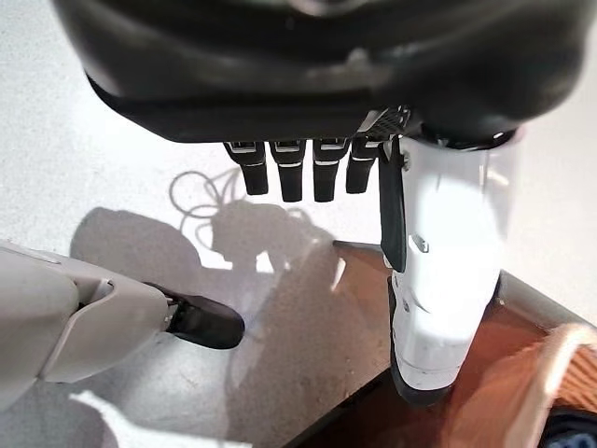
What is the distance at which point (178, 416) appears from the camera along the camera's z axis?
0.398 meters

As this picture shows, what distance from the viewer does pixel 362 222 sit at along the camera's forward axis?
53.1cm

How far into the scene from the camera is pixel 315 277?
48.5cm

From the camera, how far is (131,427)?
0.382 m

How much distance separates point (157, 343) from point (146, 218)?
0.172 metres

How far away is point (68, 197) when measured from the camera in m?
0.412

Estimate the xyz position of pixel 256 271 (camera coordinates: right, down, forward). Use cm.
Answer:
(-7.9, 7.9, 46.0)

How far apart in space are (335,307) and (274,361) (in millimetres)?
122

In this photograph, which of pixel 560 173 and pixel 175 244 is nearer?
pixel 175 244

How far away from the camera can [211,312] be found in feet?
1.313

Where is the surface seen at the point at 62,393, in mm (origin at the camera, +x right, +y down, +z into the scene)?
(-306, 217, 371)

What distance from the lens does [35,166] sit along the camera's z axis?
0.409 metres

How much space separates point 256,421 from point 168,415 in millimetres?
118

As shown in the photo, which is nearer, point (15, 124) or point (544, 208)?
point (15, 124)

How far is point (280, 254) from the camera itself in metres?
0.476

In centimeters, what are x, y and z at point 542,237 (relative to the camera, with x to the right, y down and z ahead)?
(50.5, 3.8, 64.6)

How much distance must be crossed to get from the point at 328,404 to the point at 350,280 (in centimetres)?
18.7

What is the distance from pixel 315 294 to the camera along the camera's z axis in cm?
47.9

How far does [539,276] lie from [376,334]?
39.8 cm

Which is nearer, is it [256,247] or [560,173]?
[256,247]

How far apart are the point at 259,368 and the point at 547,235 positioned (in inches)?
25.69
